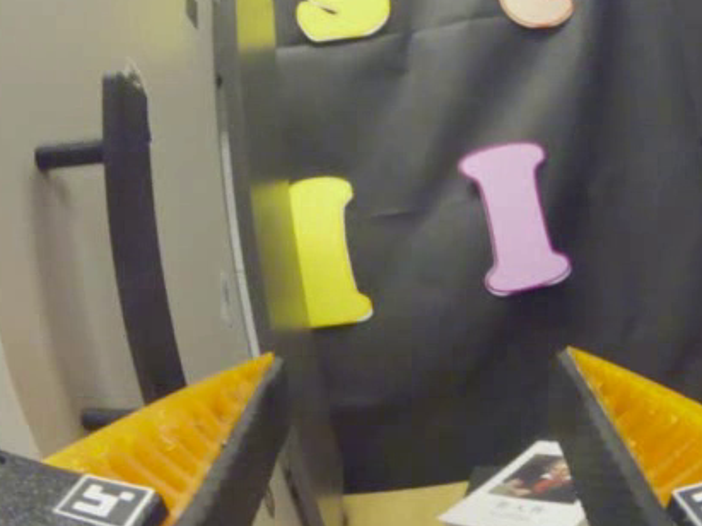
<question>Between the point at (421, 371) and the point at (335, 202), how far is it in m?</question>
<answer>Roughly 0.351 metres.</answer>
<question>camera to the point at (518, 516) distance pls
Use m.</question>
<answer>Roughly 0.591 metres.</answer>
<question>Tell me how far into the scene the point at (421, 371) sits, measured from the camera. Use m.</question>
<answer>Roughly 0.896 metres.</answer>
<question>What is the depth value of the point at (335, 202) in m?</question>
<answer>Roughly 0.901 metres.</answer>
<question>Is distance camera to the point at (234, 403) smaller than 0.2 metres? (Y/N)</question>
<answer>Y.</answer>
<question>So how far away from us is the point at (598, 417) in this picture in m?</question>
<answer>Roughly 0.114 metres.</answer>
